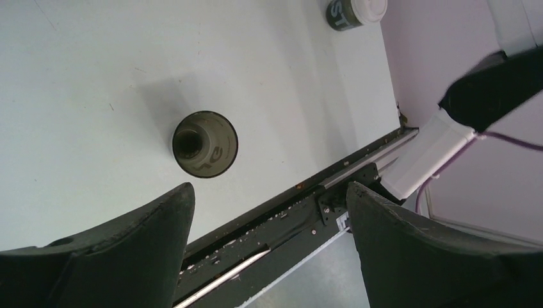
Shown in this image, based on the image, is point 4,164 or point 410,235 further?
point 4,164

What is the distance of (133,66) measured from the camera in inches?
15.48

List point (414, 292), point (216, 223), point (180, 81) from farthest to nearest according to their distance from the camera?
point (216, 223)
point (180, 81)
point (414, 292)

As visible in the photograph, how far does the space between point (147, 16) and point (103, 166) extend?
0.226 meters

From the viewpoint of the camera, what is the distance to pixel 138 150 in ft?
1.320

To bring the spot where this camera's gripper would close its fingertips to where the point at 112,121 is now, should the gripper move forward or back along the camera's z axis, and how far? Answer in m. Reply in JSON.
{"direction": "forward", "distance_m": 0.233}

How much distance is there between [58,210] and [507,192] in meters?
0.901

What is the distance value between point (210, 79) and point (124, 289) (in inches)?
16.32

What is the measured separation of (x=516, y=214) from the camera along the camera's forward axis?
2.177ft

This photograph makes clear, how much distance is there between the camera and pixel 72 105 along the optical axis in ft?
1.173

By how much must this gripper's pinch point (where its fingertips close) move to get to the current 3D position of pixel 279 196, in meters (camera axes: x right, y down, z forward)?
(0.014, 0.063, 0.393)

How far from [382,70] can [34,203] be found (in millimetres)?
725

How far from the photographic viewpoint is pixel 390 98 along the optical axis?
2.334ft

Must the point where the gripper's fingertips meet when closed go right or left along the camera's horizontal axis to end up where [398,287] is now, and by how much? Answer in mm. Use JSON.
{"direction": "right", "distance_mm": 42}

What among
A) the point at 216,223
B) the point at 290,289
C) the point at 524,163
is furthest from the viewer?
the point at 524,163

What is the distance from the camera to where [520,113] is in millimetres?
582

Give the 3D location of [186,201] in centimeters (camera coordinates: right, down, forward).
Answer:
(-4.2, 2.3, 13.3)

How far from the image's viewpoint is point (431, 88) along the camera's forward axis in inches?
27.95

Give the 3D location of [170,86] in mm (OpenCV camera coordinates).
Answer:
(-157, -106, 422)

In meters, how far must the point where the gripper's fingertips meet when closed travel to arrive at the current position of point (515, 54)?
0.294

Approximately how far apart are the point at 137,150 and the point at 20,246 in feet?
0.581

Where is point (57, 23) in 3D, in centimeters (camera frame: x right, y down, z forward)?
(-27.4, -16.7, 34.6)

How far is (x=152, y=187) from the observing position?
414mm

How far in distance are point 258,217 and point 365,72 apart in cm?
42.6

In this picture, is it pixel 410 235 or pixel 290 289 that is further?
pixel 290 289

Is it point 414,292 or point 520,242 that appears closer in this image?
point 414,292

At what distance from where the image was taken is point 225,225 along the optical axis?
48.4 centimetres
